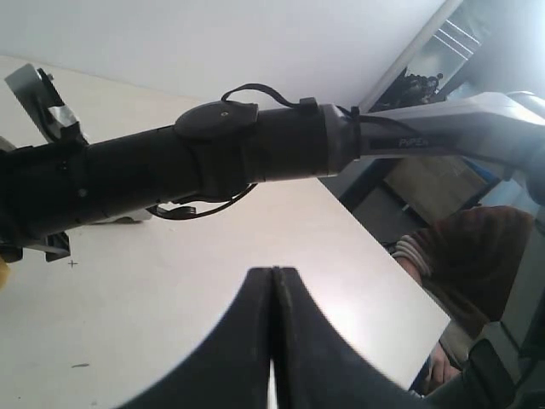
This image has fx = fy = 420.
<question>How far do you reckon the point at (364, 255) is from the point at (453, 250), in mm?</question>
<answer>454 millimetres</answer>
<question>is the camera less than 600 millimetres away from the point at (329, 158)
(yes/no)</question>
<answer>Yes</answer>
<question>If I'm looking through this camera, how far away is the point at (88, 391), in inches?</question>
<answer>13.0 inches</answer>
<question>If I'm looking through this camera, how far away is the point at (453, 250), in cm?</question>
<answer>120.6 centimetres</answer>
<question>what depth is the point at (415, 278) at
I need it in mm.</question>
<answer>1172 millimetres</answer>
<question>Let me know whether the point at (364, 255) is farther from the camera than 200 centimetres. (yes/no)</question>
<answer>No</answer>
